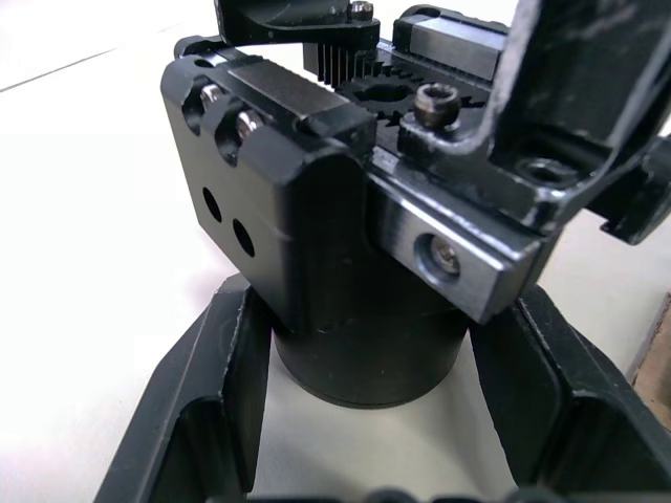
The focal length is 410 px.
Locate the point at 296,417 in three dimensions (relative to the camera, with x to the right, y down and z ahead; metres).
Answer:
(-0.009, 0.037, 0.091)

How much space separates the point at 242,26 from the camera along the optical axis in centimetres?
7.1

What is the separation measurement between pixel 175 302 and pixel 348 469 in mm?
60

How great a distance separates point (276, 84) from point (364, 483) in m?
0.08

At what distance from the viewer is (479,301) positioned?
51mm

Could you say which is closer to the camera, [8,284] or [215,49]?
[215,49]

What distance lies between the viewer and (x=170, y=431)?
0.174 ft

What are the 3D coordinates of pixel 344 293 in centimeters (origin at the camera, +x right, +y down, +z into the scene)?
(0.1, 0.6, 6.1)

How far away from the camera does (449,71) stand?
0.227ft

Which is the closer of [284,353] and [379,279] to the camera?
[379,279]

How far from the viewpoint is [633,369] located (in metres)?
0.10

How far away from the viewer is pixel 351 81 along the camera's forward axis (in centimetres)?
7.1

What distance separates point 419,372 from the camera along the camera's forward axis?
8.3 cm

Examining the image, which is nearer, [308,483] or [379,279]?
[379,279]

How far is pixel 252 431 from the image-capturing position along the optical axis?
69 mm

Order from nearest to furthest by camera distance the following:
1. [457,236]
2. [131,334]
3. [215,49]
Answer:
[457,236] < [215,49] < [131,334]

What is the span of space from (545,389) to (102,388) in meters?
0.09

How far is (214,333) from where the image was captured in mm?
65

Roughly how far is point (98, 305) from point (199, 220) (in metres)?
0.06

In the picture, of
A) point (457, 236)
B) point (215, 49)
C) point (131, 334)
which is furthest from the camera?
point (131, 334)

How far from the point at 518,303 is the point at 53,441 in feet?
0.32

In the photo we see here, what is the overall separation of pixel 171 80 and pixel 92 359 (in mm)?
70

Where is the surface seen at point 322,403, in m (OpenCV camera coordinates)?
(-0.003, 0.035, 0.092)
